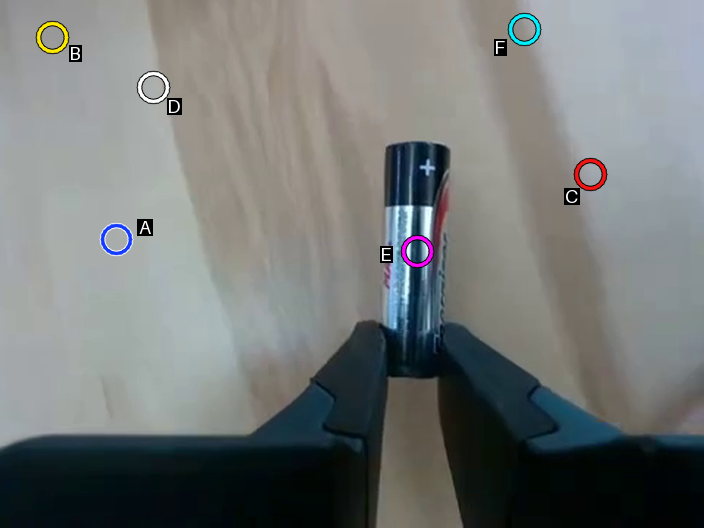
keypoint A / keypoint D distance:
4.6 cm.
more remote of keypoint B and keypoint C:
Keypoint B.
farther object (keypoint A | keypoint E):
Keypoint A.
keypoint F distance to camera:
13.3 cm.
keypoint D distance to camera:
14.2 cm.
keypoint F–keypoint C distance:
4.6 cm.
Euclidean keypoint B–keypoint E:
13.3 cm.
